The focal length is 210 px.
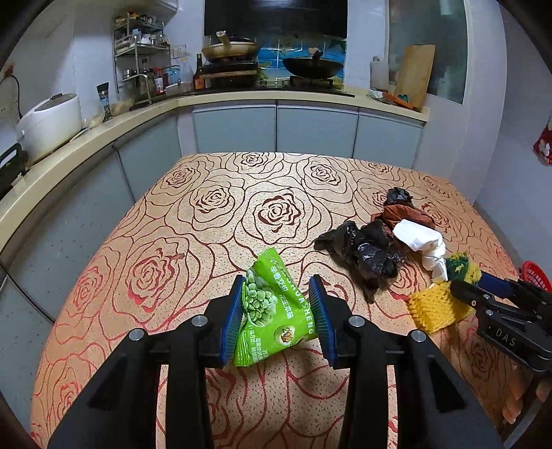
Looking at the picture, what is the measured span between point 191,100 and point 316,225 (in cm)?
82.7

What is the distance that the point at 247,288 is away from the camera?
0.357 ft

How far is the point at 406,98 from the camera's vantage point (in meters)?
0.802

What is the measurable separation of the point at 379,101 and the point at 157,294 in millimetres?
1166

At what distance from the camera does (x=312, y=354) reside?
0.463ft

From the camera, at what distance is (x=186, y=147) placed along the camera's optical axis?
878 mm

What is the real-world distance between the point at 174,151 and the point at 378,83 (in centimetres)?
130.2

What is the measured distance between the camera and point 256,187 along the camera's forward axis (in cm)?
32.4

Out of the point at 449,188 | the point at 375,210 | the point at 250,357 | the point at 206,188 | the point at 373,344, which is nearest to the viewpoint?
the point at 373,344

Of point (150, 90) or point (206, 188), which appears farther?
point (150, 90)

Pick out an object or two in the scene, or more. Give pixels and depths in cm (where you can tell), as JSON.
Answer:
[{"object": "kitchen counter", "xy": [104, 128]}, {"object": "rice cooker", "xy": [48, 121]}, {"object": "green pea snack packet", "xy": [276, 321], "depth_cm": 10.0}, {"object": "rose-patterned table", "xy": [214, 214], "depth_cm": 27.1}]

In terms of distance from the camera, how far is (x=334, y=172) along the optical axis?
0.369 metres

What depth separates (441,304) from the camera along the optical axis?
147 mm

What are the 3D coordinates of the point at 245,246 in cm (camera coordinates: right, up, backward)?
(-3.2, -1.8, -22.9)

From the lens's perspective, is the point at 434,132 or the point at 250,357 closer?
the point at 250,357

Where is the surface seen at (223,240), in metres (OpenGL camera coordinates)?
(-0.059, -0.012, -0.236)

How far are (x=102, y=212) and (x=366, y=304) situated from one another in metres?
0.567

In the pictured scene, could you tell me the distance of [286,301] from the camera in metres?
0.105
